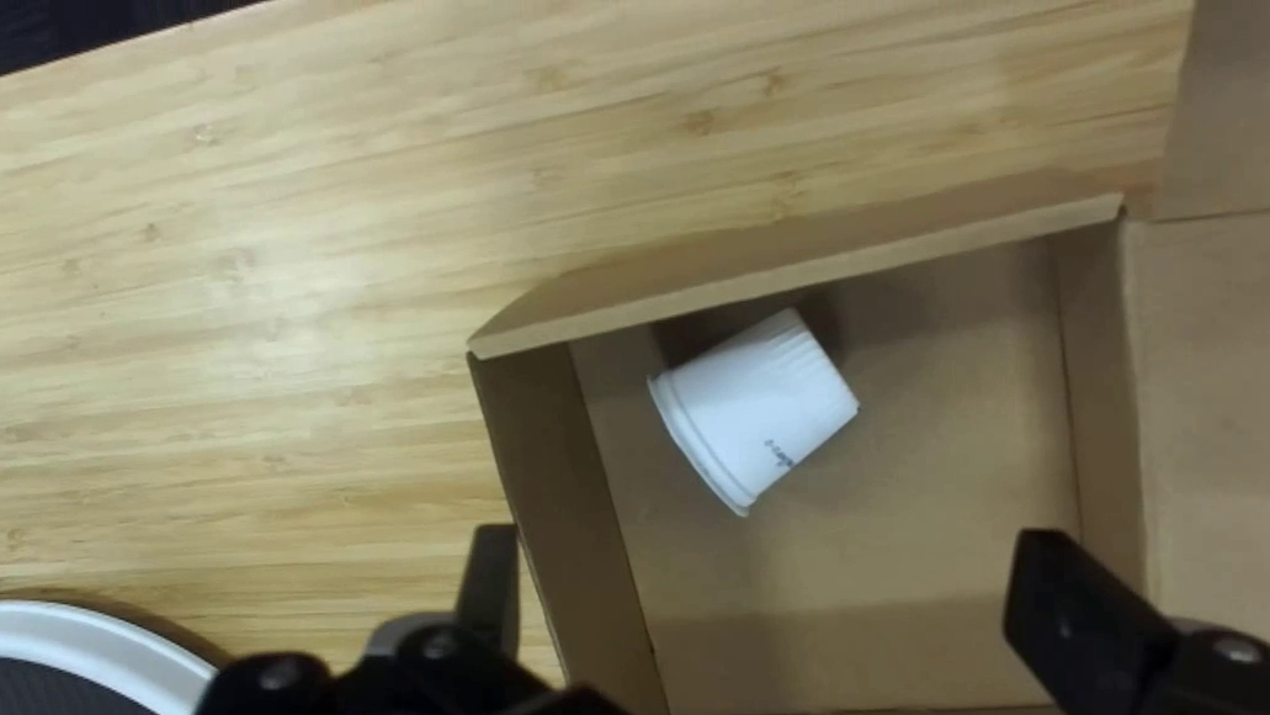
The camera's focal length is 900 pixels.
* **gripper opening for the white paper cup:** 0.05 m
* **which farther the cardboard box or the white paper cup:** the cardboard box
